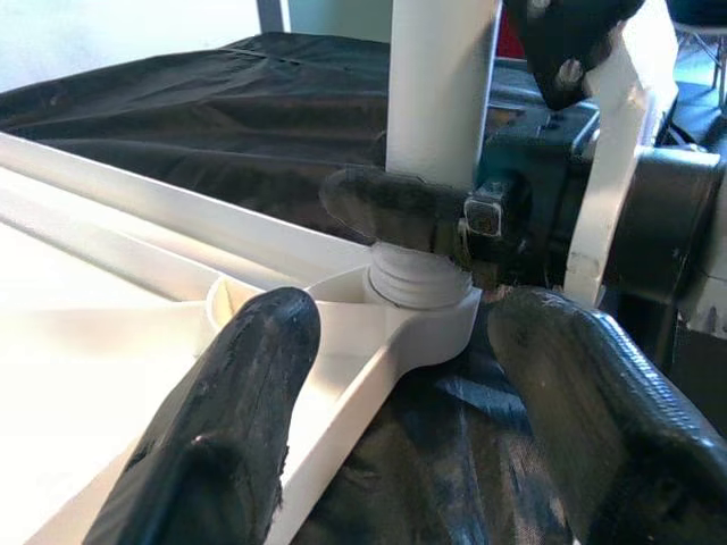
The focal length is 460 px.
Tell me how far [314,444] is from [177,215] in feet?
0.572

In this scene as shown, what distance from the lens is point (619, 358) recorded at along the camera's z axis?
6.7 cm

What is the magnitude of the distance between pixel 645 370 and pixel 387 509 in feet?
0.374

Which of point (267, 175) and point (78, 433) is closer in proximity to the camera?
point (78, 433)

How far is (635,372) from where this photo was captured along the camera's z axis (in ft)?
0.211

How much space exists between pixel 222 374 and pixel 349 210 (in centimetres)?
11.3

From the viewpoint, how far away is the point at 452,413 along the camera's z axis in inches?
7.09

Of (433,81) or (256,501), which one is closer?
(256,501)

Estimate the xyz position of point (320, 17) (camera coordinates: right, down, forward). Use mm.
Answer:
(-97, -496, 894)

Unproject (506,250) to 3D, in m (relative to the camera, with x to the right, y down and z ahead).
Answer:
(0.040, -0.007, 0.139)

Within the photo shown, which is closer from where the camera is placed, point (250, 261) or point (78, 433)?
point (78, 433)

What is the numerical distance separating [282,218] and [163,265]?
0.280 ft

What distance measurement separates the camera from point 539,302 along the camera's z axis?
8.6 centimetres

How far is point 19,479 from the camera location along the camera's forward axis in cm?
14.4

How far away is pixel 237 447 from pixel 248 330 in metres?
0.021

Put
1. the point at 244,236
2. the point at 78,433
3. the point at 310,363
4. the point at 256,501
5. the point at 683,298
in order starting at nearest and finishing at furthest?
the point at 256,501
the point at 310,363
the point at 683,298
the point at 78,433
the point at 244,236

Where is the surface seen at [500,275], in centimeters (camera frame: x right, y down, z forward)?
(4.1, 0.1, 14.6)

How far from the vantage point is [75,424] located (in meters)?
0.163

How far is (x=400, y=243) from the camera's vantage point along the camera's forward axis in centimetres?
16.5

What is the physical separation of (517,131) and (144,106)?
0.418m

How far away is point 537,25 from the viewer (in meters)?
0.112

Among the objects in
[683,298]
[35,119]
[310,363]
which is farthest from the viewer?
[35,119]

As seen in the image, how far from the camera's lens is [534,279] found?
0.145 metres
